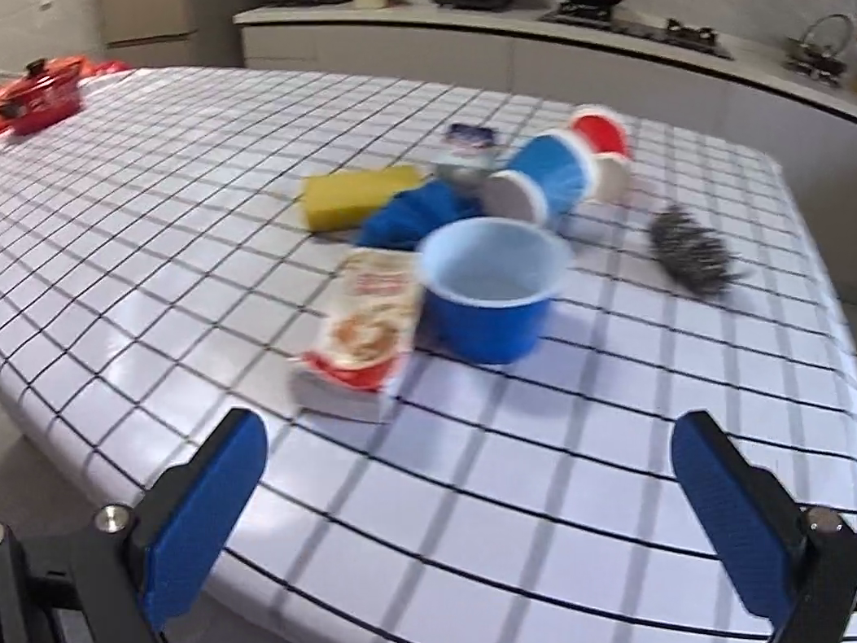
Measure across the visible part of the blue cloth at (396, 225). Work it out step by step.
Actual size ≈ 8.2 cm
Opposite edges: (358, 245), (460, 193)
Size in pixels = √((460 − 358)² + (245 − 193)²) = 114 px
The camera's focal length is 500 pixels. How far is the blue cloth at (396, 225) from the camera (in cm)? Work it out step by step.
Distance from the camera = focal length × actual size ÷ size in pixels = 500 × 8.2 ÷ 114 = 36.0 cm
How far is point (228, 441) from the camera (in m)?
0.090
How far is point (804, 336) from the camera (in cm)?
30.3
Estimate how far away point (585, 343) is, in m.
0.295
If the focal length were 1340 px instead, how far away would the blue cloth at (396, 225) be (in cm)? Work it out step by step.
Distance from the camera = focal length × actual size ÷ size in pixels = 1340 × 8.2 ÷ 114 = 96.4 cm
